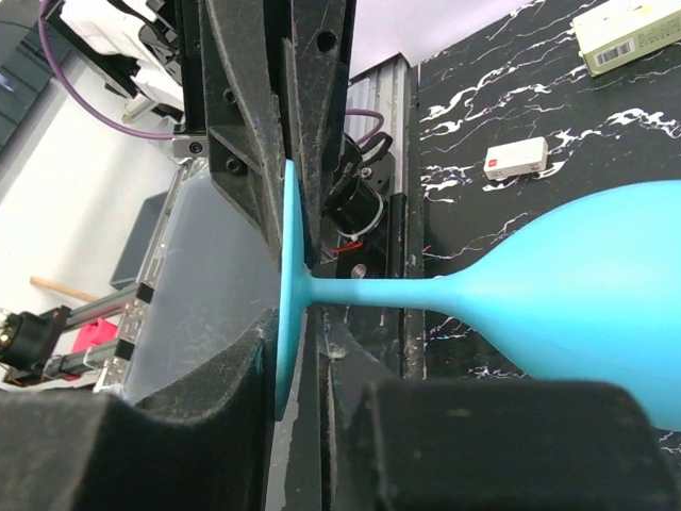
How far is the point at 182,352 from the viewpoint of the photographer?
0.664 meters

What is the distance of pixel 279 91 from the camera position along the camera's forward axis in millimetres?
168

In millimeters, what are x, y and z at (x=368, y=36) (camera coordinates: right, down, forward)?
(41, -322, 683)

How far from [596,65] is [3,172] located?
2430 millimetres

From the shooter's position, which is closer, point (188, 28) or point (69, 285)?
point (188, 28)

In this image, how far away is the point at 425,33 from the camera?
66.7 centimetres

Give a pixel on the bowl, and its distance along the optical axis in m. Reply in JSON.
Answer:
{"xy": [635, 320], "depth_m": 0.116}

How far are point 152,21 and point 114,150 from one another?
8.128 feet

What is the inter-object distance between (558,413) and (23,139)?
2.678 m

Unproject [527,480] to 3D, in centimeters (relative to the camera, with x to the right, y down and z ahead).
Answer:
(1.2, 1.5, 3.0)

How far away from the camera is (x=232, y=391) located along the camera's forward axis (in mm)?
76

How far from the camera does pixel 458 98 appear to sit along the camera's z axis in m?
0.576

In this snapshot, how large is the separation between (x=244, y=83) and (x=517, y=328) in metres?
0.118

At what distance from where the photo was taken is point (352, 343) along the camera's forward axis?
0.107 meters

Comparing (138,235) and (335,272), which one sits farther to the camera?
(138,235)

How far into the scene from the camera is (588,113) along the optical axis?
449 mm

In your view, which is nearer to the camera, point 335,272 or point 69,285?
point 335,272

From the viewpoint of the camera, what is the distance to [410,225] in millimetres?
519
